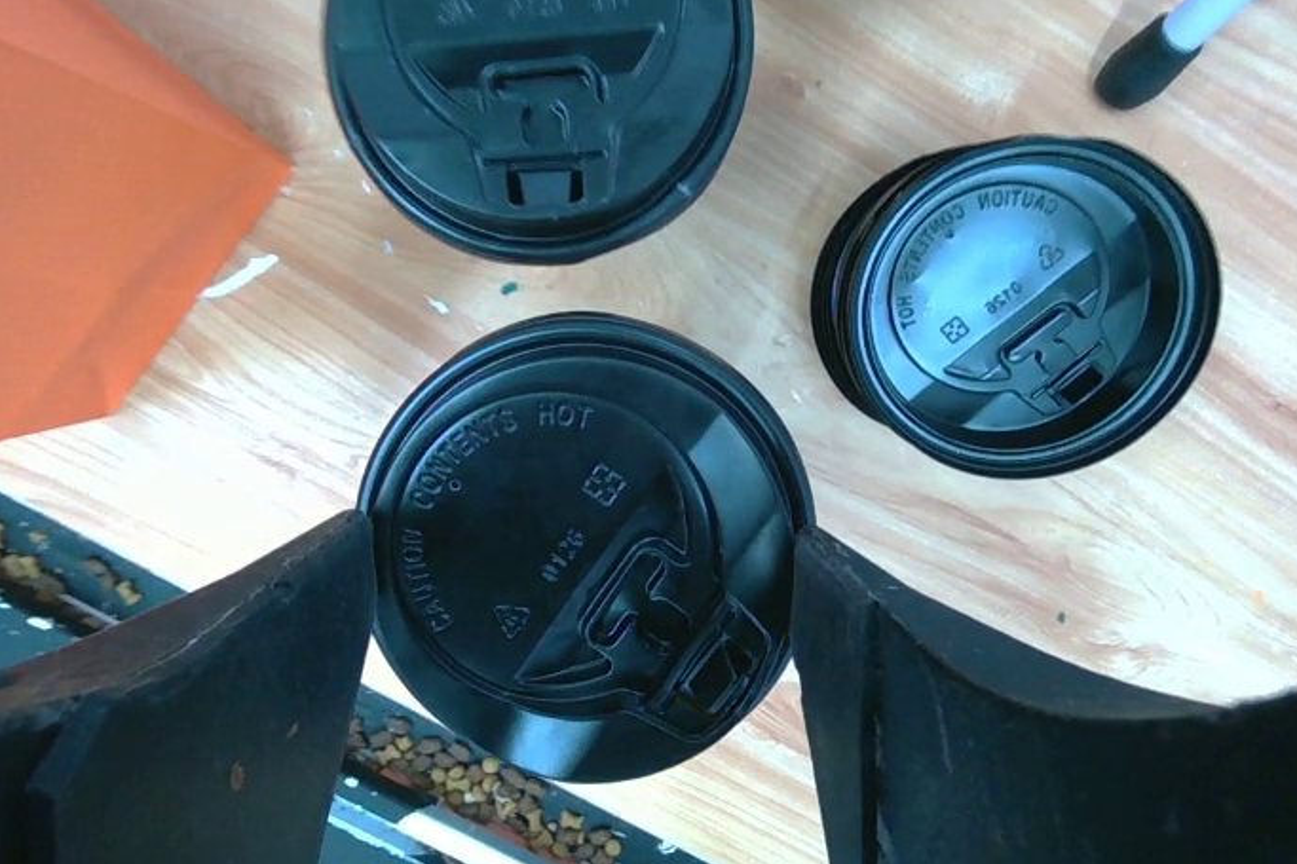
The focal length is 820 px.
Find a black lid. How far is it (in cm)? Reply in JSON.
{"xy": [583, 496], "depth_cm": 14.3}
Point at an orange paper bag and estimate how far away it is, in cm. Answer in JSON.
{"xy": [48, 187], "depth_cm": 17.6}
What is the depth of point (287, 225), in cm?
27.9
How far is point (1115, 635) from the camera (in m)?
0.303
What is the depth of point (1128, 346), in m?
0.226
